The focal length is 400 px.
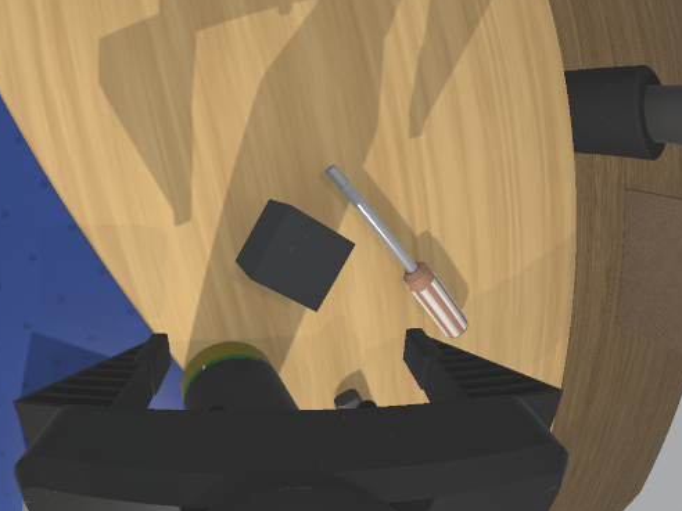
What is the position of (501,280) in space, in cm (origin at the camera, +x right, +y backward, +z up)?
(10.8, -25.9, -1.5)

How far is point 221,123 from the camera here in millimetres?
166

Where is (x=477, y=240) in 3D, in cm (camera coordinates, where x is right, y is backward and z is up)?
(8.5, -24.2, 1.0)

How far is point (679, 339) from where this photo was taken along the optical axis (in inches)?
59.92

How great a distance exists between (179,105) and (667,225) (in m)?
2.139

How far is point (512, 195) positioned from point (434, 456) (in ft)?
0.717

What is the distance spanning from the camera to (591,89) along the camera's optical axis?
31.4 centimetres

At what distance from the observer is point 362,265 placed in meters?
0.210

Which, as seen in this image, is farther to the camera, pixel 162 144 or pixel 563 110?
pixel 563 110

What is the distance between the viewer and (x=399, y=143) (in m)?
0.205

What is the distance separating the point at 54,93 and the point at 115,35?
0.036 m

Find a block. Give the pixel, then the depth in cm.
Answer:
(294, 254), 15.8 cm

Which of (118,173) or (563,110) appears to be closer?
(118,173)

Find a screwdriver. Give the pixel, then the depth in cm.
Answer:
(415, 272), 21.1 cm

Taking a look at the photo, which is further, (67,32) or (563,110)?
(563,110)

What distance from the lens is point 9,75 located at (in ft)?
0.391

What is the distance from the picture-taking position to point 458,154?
0.730 feet

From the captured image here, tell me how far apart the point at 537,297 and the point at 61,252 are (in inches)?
11.93

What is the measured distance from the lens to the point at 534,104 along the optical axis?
0.243 meters
